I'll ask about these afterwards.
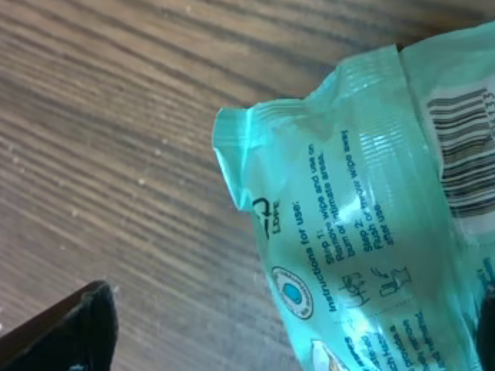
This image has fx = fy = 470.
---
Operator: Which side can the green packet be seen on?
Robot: right
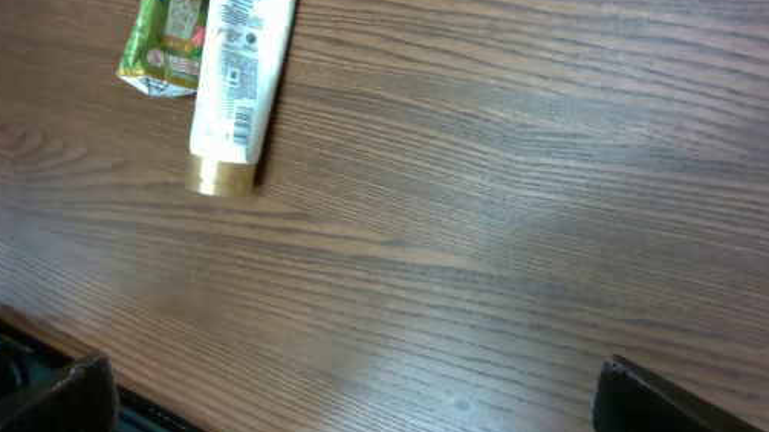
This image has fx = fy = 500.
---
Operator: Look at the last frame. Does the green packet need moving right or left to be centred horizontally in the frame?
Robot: right
